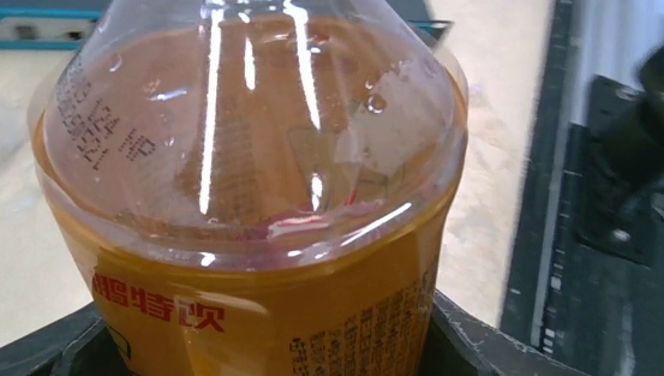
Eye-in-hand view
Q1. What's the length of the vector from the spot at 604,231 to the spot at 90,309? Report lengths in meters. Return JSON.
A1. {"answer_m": 0.447}

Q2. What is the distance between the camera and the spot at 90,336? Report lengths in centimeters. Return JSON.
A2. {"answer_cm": 9.2}

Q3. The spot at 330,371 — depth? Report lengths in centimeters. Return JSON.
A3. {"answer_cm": 8.1}

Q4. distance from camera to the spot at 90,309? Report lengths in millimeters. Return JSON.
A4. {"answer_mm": 108}

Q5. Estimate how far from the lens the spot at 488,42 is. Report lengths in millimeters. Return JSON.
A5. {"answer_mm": 547}

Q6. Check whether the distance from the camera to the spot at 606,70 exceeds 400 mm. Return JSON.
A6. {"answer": true}

